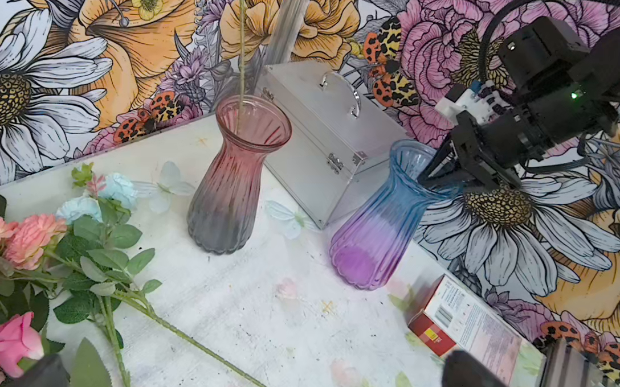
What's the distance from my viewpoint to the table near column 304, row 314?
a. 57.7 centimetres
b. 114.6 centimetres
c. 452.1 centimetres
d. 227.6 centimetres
a
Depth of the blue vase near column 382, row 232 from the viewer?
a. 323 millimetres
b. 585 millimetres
b
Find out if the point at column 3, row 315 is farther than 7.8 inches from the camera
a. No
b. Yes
b
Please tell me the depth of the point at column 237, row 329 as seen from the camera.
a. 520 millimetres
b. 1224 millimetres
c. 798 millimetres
a
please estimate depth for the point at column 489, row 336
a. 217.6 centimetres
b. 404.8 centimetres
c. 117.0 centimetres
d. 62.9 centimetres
d
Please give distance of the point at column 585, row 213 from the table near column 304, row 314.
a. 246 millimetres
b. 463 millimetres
b
